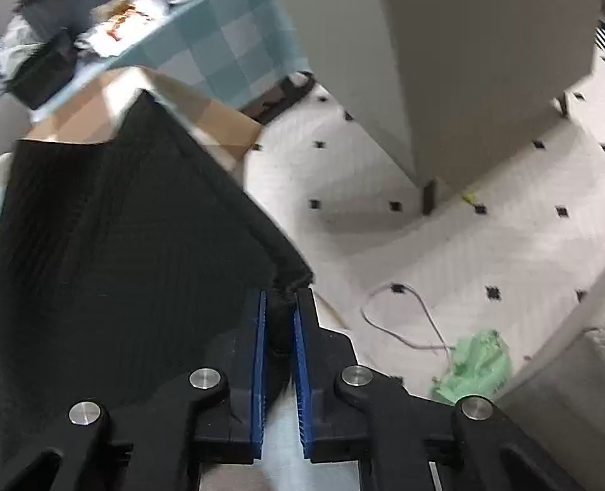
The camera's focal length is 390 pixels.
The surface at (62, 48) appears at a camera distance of 75 centimeters.
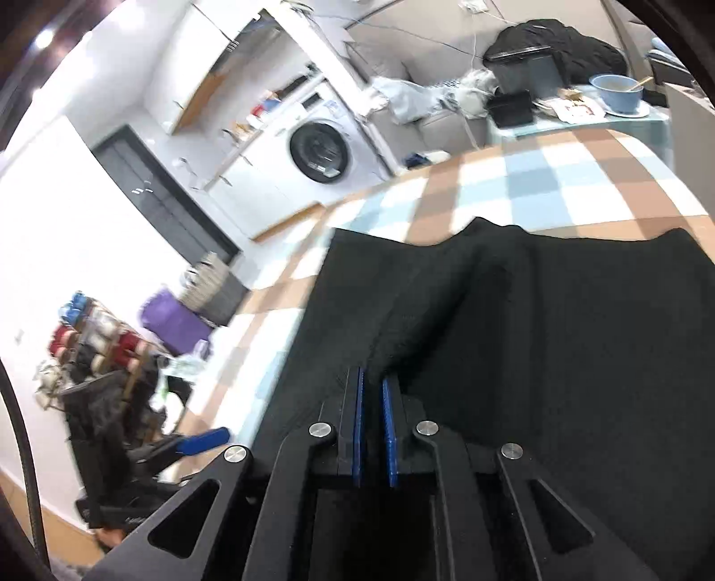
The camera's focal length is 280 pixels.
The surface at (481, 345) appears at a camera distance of 16 centimeters.
